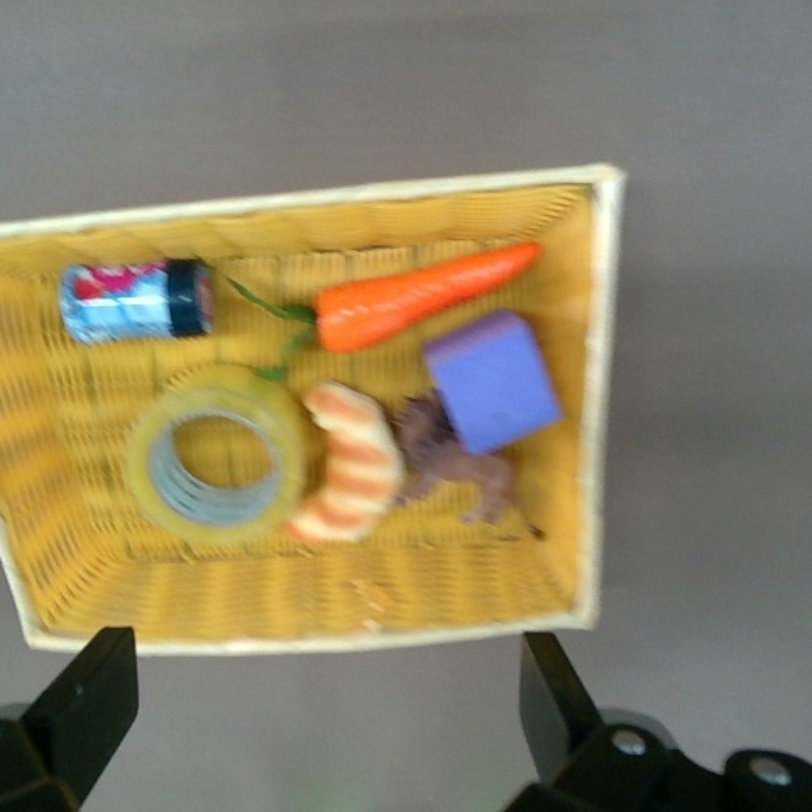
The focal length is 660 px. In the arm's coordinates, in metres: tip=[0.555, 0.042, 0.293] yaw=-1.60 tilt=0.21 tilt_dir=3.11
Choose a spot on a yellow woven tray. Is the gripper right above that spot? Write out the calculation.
Yellow woven tray: at (48, 406)
Spot straight below the gripper: (357, 357)
Error right in the picture ≈ -0.212 m
Error up in the picture ≈ -0.032 m
Picture right, in the arm's axes = (cos(yaw), sin(yaw)) = (cos(-1.60), sin(-1.60)) = (-0.029, -1.000)
Picture up, in the arm's axes = (-sin(yaw), cos(yaw)) = (1.000, -0.029)
Move = error right × picture right + error up × picture up = -0.212 × (-0.029, -1.000) + (-0.032) × (1.000, -0.029) = (-0.026, 0.213) m
Goal = tip + move = (0.555, 0.042) + (-0.026, 0.213) = (0.529, 0.255) m
Length of the move = √((-0.026)² + 0.213²) = 0.215 m
Lined up (within 0.02 m)? 0.215 ≥ 0.02, so no
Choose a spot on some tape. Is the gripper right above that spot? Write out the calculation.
Tape: at (180, 503)
Spot straight below the gripper: (357, 357)
Error right in the picture ≈ -0.117 m
Error up in the picture ≈ -0.087 m
Picture right, in the arm's axes = (cos(yaw), sin(yaw)) = (cos(-1.60), sin(-1.60)) = (-0.029, -1.000)
Picture up, in the arm's axes = (-sin(yaw), cos(yaw)) = (1.000, -0.029)
Move = error right × picture right + error up × picture up = -0.117 × (-0.029, -1.000) + (-0.087) × (1.000, -0.029) = (-0.084, 0.120) m
Goal = tip + move = (0.555, 0.042) + (-0.084, 0.120) = (0.471, 0.162) m
Length of the move = √((-0.084)² + 0.120²) = 0.146 m
Lined up (within 0.02 m)? 0.146 ≥ 0.02, so no
